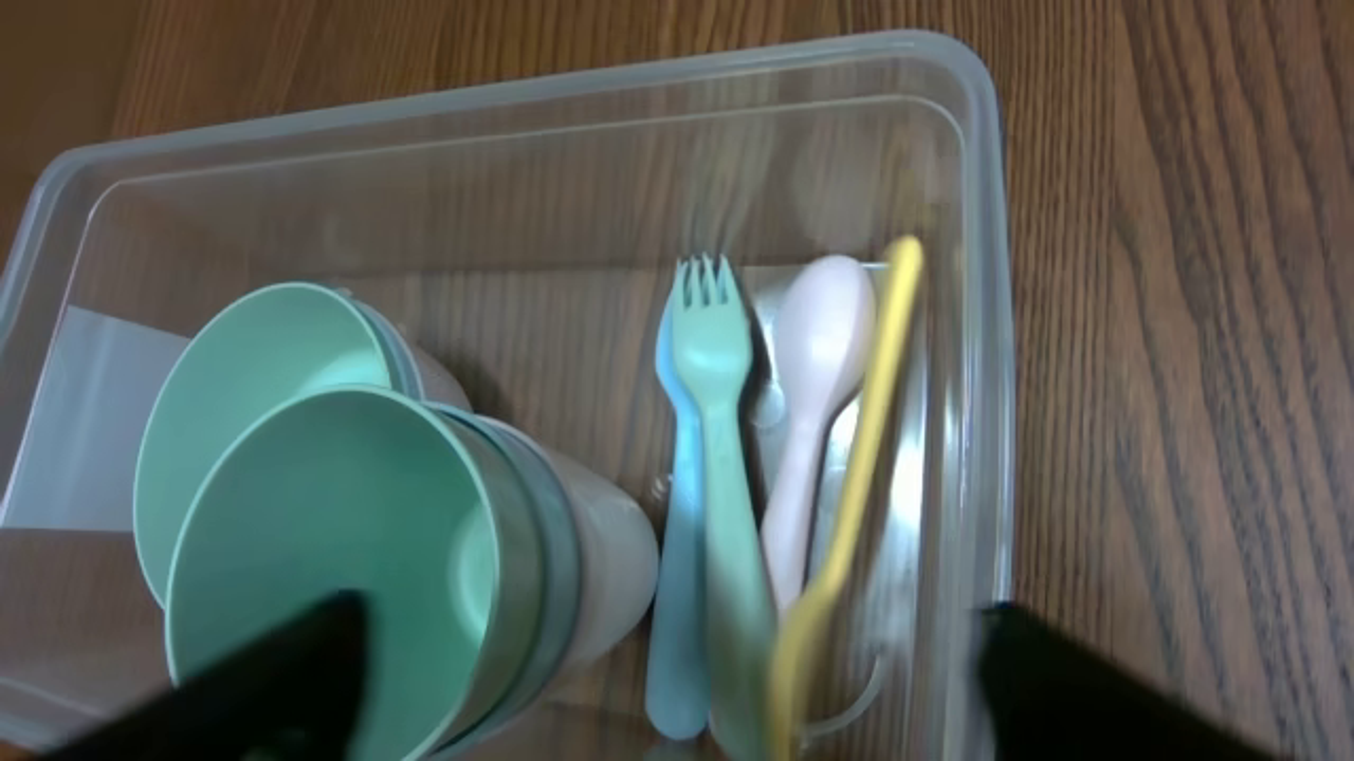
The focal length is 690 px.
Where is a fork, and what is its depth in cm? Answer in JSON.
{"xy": [711, 335], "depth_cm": 23.0}
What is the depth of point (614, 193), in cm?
21.3
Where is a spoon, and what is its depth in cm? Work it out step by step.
Pixel: (826, 318)
Edges: (768, 565), (840, 256)
Size in the image = sqrt((840 - 768)^2 + (565 - 256)^2) = 317 px
Actual size: about 10.1 cm
Distance = focal length * actual size / size in the image = 690 * 10.1 / 317 = 22.0 cm
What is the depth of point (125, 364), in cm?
26.7
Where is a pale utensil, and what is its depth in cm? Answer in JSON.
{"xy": [796, 654], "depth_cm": 19.8}
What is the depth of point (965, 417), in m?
0.12
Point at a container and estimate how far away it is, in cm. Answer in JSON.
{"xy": [500, 208], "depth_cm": 23.4}
